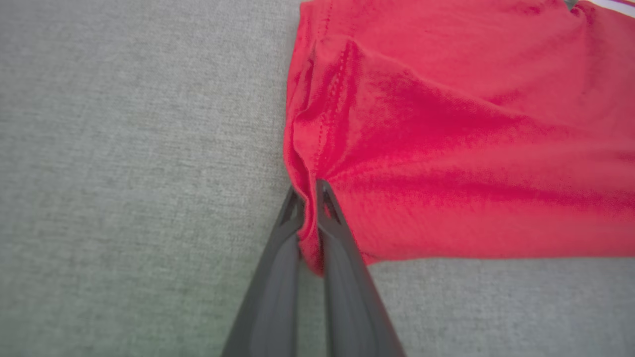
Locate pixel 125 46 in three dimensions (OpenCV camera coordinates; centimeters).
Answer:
(-9.8, -6.6, 12.1)

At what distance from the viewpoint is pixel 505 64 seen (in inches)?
5.89

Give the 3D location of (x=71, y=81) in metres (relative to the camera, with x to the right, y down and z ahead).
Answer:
(-0.116, -0.044, 0.110)

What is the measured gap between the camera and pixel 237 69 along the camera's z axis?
0.123 meters

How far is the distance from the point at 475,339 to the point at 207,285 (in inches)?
4.13

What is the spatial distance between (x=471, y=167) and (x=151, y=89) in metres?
0.154

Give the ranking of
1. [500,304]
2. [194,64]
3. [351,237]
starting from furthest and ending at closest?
[194,64] > [500,304] > [351,237]

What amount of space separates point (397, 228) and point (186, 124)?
102 mm

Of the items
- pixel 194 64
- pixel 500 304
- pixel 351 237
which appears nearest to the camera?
pixel 351 237

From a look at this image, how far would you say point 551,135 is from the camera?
0.418 ft

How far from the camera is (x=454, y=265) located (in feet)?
0.333

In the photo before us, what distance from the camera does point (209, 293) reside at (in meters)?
0.087

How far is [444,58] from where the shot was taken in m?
0.145

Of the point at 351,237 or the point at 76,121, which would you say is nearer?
the point at 351,237

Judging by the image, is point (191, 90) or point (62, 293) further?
point (191, 90)

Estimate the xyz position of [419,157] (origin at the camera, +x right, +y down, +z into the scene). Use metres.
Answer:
(0.049, -0.007, 0.114)

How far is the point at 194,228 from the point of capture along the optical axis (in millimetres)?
93

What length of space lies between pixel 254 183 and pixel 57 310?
80mm

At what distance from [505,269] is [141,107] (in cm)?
17.6

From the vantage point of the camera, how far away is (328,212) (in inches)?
3.46

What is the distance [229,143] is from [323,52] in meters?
0.064

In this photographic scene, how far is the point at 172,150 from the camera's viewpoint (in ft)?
0.336

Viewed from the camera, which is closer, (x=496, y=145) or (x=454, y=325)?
(x=454, y=325)
